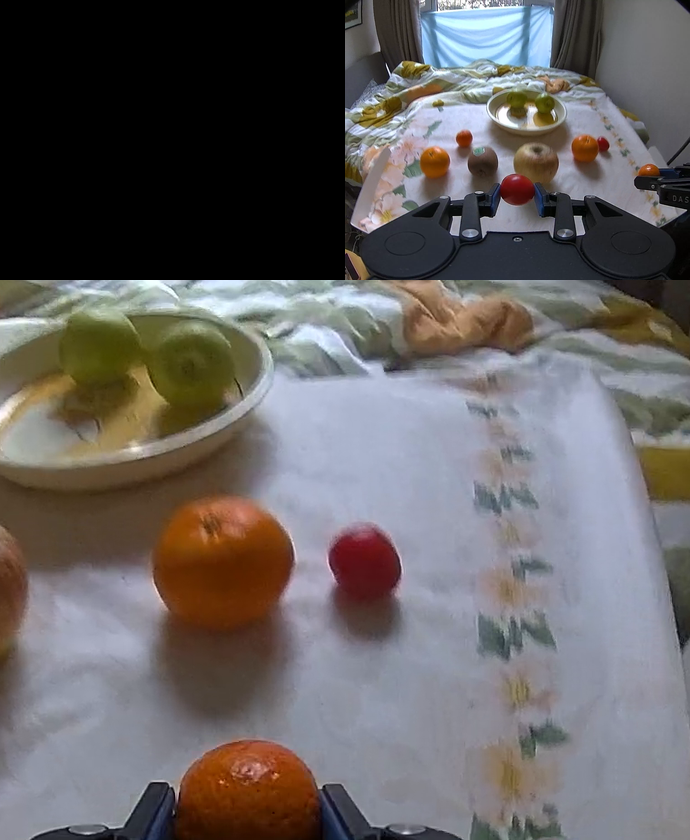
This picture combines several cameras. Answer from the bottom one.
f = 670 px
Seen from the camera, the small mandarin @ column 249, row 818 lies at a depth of 11.7 cm.
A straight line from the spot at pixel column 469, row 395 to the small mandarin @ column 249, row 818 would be 38.5 cm long.
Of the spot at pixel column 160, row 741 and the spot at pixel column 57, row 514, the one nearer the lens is the spot at pixel column 160, row 741.
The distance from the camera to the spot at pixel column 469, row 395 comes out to 45.2 cm.
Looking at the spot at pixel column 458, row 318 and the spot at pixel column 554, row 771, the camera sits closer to the spot at pixel column 554, row 771.
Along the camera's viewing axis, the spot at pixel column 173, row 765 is 23.3 cm out.
